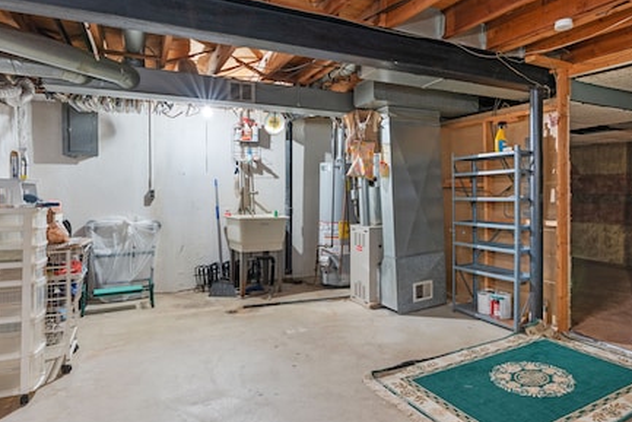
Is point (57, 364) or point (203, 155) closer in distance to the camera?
point (57, 364)

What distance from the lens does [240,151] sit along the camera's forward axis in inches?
240

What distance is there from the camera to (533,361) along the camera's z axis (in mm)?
3192

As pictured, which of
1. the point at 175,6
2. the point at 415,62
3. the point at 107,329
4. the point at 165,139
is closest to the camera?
the point at 175,6

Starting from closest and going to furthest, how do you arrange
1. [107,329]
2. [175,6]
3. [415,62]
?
[175,6]
[415,62]
[107,329]

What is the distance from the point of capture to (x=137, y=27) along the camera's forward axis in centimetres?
240

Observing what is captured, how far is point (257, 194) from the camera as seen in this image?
6323 mm

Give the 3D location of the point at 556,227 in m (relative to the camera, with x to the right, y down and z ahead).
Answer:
(2.36, 0.16, 3.83)

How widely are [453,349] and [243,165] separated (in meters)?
3.94

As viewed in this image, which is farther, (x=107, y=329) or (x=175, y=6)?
(x=107, y=329)

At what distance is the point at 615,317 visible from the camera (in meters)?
4.13

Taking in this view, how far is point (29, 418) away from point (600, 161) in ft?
27.7

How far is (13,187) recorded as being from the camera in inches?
125

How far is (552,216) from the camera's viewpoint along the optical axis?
3.95 m

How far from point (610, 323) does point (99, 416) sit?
4.44 metres

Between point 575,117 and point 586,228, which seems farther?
point 586,228

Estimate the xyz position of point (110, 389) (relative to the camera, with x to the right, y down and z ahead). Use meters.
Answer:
(-1.39, 1.22, 3.10)

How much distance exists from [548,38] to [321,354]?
10.9 ft

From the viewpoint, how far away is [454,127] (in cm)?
527

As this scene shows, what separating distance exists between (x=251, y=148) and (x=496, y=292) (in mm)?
3845

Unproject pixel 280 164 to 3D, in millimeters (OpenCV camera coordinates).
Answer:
(-501, -722, 6420)

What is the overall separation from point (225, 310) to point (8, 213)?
2.53 metres

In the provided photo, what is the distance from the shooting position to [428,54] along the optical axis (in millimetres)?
3011
